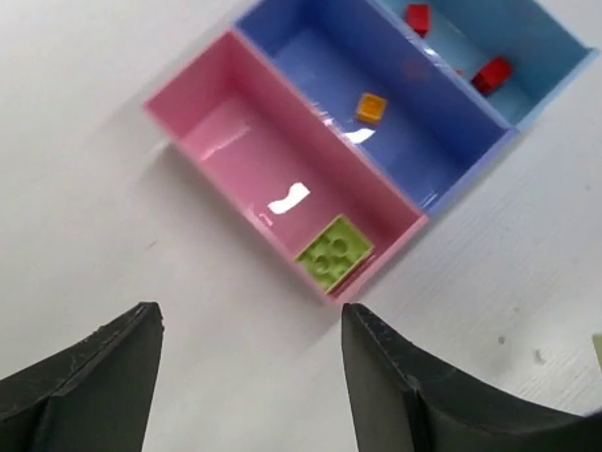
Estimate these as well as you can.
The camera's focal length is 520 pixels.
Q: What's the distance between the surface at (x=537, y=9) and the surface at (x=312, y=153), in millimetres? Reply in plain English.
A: Taking depth into account, the surface at (x=537, y=9) and the surface at (x=312, y=153) are 164 millimetres apart.
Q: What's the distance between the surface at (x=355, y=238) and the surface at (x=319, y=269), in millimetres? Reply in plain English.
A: Taking depth into account, the surface at (x=355, y=238) and the surface at (x=319, y=269) are 31 millimetres apart.
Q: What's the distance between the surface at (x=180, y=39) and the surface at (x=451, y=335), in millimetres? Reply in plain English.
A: Taking depth into account, the surface at (x=180, y=39) and the surface at (x=451, y=335) are 293 millimetres apart.
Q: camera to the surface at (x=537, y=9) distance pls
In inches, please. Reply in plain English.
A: Seen from the camera, the surface at (x=537, y=9) lies at a depth of 13.3 inches.
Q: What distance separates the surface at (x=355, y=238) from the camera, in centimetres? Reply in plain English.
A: Along the camera's viewing axis, the surface at (x=355, y=238) is 34.9 centimetres out.
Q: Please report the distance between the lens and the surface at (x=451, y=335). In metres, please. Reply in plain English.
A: In this image, the depth of the surface at (x=451, y=335) is roughly 0.364 metres.
